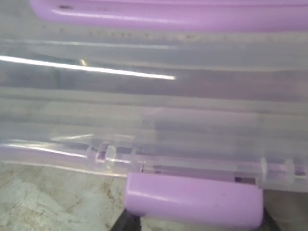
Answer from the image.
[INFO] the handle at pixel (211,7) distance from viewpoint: 67 mm
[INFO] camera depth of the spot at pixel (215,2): 67 mm
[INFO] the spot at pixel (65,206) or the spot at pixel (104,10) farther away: The spot at pixel (65,206)
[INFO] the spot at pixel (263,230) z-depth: 75 mm
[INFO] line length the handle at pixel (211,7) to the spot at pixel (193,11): 6 mm
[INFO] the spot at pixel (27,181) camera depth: 194 mm
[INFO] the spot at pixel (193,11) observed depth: 68 mm
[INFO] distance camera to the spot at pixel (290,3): 60 mm
